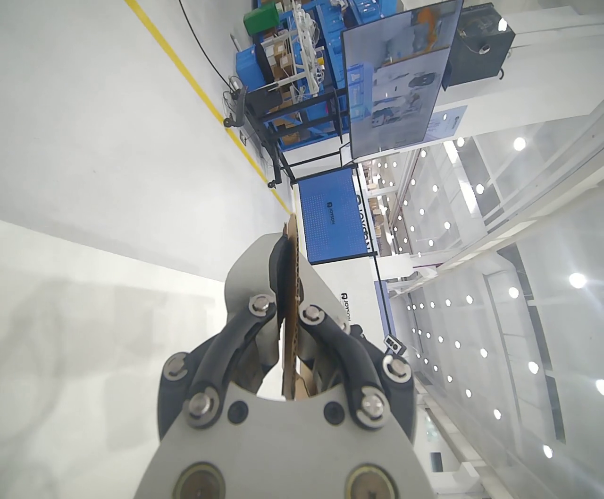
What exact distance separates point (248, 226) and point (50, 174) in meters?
1.425

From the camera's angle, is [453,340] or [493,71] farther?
[453,340]

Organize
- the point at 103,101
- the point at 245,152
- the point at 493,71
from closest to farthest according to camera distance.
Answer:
1. the point at 103,101
2. the point at 245,152
3. the point at 493,71

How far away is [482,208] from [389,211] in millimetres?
2062

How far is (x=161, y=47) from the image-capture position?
125.0 centimetres

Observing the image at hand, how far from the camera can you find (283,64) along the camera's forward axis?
2.773 m

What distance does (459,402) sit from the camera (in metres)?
5.439

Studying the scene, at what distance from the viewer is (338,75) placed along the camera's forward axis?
2793mm

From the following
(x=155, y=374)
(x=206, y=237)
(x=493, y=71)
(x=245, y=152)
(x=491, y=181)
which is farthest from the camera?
(x=491, y=181)

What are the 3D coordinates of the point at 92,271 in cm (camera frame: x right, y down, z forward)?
(-17.2, 1.6, 19.0)

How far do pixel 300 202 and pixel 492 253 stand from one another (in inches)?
152.46

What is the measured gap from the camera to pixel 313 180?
4.038m

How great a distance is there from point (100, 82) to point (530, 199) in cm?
498.3

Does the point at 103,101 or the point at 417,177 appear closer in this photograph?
the point at 103,101

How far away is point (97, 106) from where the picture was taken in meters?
0.831

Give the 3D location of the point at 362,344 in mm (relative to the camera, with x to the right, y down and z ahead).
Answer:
(26, 32, 79)

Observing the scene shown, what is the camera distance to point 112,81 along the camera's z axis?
0.903 m

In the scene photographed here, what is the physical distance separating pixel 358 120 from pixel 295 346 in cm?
269.9

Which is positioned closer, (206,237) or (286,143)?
(206,237)

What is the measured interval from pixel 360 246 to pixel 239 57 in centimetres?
284.0

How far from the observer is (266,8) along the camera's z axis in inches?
114.35

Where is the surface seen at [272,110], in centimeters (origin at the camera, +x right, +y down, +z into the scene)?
(-17.2, -147.8, 230.3)

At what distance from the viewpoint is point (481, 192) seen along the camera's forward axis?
4065 mm
